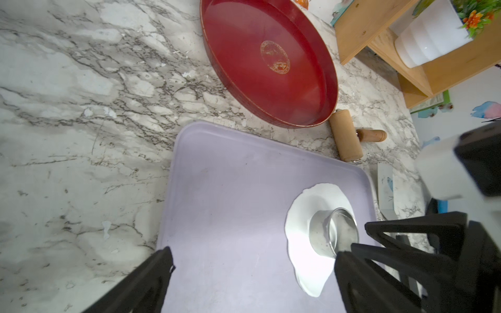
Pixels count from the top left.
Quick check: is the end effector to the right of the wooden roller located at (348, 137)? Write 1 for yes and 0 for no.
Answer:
0
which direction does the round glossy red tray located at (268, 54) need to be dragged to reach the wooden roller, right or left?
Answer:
right
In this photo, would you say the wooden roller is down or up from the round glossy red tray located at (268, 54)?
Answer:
down
